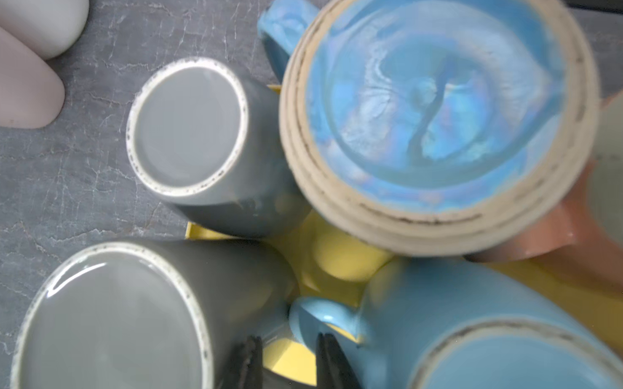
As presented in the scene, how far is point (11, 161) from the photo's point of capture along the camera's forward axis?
255 millimetres

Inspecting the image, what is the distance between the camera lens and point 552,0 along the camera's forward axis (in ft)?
0.250

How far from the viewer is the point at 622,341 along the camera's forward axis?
0.515 feet

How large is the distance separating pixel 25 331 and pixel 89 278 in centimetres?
2.9

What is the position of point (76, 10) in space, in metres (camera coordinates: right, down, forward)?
(-0.226, -0.165, 0.248)

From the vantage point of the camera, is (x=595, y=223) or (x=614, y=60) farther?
(x=614, y=60)

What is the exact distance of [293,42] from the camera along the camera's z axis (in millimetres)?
108

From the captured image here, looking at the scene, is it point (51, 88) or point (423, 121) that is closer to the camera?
point (423, 121)

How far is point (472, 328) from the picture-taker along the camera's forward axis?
7.8cm

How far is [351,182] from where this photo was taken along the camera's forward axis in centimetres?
7.8

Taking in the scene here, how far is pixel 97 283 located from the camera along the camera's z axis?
88 mm

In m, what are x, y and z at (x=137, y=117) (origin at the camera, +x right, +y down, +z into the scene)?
(-0.070, -0.029, 0.107)

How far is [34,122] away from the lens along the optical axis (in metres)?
0.242

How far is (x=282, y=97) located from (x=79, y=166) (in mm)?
251

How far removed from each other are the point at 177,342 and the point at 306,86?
0.081 meters

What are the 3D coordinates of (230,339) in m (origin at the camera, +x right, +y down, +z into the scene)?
(-0.026, 0.043, 0.089)

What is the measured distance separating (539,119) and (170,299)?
0.356 ft

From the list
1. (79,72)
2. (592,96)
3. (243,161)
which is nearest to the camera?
(592,96)

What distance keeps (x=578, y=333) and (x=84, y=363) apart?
141mm

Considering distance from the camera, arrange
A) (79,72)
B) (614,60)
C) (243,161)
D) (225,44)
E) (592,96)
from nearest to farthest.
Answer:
(592,96) < (243,161) < (614,60) < (225,44) < (79,72)

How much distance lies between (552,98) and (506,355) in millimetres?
60

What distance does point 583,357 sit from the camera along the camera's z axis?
74 mm
